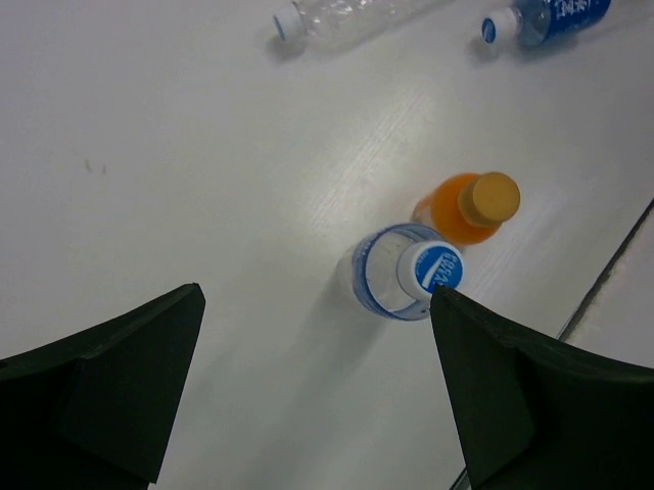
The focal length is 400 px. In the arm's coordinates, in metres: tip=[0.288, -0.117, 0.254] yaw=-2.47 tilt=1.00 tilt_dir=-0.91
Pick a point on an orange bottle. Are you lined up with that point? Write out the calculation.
Orange bottle: pixel (471, 204)
Spot straight below the gripper: (321, 297)
Offset right in the image ~ 0.114 m
Offset up in the image ~ 0.068 m
Image right, in the arm's axes = (cos(yaw), sin(yaw)) = (cos(-2.47), sin(-2.47)) = (-0.783, -0.622)
Image up, in the arm's axes = (-sin(yaw), cos(yaw)) = (0.622, -0.783)
Move = offset right * image right + offset up * image up = 0.114 * (-0.783, -0.622) + 0.068 * (0.622, -0.783) = (-0.047, -0.124) m
New position = tip + move = (0.288, -0.117) + (-0.047, -0.124) = (0.241, -0.241) m
Length of the move = sqrt((-0.047)**2 + (-0.124)**2) = 0.133 m
Lined up (within 0.02 m)? 0.133 >= 0.02, so no
